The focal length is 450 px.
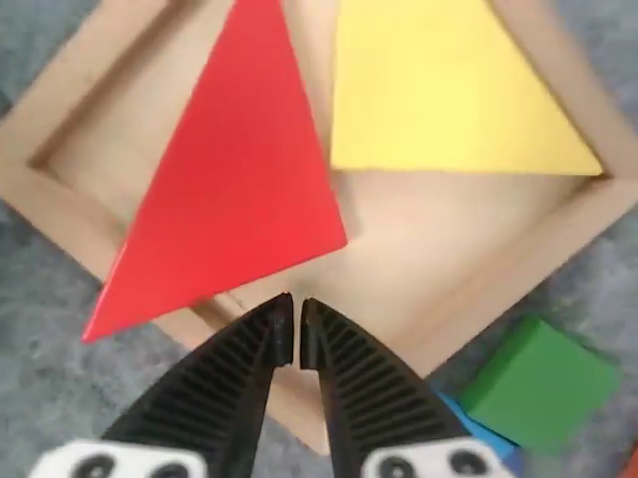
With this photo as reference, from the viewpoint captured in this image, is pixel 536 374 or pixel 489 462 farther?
pixel 536 374

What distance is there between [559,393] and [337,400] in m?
0.083

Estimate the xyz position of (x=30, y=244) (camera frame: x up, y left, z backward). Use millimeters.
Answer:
(-3, 77, -123)

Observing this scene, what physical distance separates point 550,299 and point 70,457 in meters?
0.125

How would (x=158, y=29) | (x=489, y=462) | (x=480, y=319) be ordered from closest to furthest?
(x=489, y=462)
(x=158, y=29)
(x=480, y=319)

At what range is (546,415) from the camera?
13.6 centimetres

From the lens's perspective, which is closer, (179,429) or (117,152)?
(179,429)

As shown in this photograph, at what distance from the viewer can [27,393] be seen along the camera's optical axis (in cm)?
13.5

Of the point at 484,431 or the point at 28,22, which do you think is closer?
the point at 28,22

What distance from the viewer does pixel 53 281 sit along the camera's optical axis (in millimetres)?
127

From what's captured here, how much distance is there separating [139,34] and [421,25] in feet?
0.210

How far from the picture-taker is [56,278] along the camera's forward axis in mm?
126

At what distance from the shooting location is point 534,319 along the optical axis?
0.430ft

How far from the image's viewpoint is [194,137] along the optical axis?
0.345 feet

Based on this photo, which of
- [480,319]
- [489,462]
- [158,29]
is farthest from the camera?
[480,319]

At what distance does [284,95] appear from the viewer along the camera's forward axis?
0.106 metres

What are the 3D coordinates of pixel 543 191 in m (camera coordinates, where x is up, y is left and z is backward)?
(0.011, -0.062, -0.122)

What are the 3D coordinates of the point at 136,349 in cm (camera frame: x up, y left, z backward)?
(-3.4, 5.2, -13.3)

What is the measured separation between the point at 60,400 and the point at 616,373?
0.544ft

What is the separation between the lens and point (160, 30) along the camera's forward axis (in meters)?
0.106

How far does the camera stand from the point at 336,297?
13.0 cm

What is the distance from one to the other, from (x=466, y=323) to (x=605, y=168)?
5.4cm

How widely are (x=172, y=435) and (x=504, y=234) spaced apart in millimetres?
96
